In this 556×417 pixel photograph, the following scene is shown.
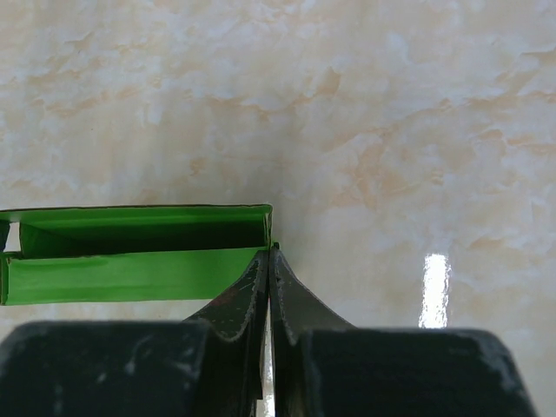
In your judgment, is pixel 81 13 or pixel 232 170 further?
pixel 81 13

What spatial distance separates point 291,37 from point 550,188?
0.199 metres

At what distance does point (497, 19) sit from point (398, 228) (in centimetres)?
15.5

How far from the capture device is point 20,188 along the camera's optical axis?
0.916ft

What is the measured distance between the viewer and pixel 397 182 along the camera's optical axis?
0.224 metres

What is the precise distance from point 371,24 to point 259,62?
8.4 cm

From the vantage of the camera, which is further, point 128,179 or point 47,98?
point 47,98

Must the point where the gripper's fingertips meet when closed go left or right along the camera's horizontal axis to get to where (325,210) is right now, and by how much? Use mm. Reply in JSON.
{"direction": "right", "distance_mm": 36}

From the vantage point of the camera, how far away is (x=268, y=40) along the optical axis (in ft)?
0.833

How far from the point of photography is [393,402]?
2.9cm

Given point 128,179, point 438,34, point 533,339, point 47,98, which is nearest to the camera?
point 533,339

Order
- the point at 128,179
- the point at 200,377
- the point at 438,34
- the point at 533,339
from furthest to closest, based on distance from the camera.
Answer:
the point at 128,179
the point at 438,34
the point at 533,339
the point at 200,377

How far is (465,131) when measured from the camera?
0.220 metres

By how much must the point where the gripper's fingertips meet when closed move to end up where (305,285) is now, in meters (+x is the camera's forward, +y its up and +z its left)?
(0.078, -0.029, -0.022)

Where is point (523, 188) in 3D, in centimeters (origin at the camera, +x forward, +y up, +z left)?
(20.9, 1.4, -15.3)

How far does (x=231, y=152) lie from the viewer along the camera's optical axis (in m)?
0.248

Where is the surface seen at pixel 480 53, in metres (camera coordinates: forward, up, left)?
(0.224, 0.105, -0.135)

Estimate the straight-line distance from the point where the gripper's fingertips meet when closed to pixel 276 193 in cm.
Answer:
9.5

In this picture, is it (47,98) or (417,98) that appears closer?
(417,98)

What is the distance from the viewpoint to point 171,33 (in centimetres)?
27.0

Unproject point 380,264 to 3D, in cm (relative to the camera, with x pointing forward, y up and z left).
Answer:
(22.0, -3.4, -6.6)

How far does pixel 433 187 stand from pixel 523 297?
0.274 ft

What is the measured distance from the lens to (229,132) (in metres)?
0.250

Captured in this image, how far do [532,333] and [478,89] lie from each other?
6.09 inches

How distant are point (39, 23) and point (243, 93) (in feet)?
0.672

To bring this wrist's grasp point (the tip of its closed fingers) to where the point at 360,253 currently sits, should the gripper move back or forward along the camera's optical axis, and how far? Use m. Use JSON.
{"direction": "forward", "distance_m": 0.074}

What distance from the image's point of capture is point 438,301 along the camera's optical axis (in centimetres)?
21.1
